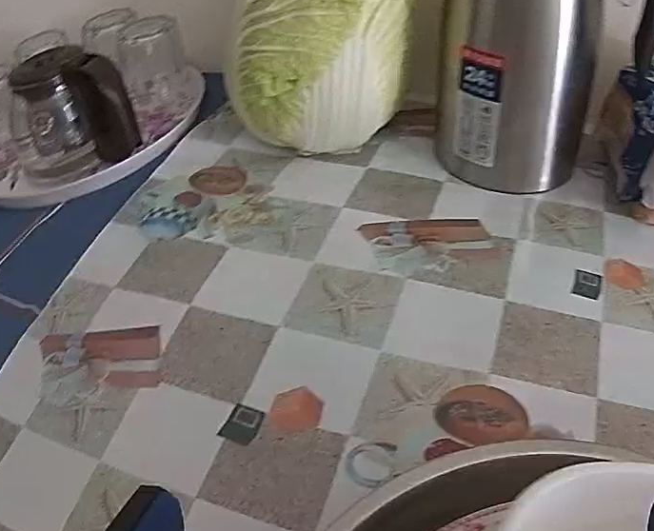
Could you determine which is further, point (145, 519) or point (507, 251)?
point (507, 251)

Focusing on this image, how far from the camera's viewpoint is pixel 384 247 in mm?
418

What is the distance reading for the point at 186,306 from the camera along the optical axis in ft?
1.288

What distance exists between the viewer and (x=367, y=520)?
21.7 cm

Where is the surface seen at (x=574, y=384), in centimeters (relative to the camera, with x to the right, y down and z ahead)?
(14.7, 7.0, 32.0)

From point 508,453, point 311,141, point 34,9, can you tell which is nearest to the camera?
point 508,453

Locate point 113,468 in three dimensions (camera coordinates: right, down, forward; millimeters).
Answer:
(-126, 112, 306)

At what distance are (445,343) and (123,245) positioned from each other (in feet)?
0.855

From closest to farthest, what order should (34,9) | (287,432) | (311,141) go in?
(287,432) → (311,141) → (34,9)

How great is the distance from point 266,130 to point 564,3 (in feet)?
0.852

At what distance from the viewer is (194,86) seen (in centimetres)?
60.6

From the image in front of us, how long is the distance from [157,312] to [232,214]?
10.9 cm

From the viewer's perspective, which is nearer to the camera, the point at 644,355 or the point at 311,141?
the point at 644,355

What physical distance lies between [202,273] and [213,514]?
18.3 centimetres

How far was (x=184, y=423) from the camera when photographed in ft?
1.068

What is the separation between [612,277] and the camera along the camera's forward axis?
0.380 m

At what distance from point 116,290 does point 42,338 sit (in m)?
0.066

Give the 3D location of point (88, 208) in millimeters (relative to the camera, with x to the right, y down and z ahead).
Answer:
(-213, -54, 489)

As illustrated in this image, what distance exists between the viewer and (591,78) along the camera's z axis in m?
0.416

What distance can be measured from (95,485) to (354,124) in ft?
1.076

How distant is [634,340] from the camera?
0.340 meters

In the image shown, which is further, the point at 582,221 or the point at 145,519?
the point at 582,221

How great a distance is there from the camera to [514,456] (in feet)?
0.757
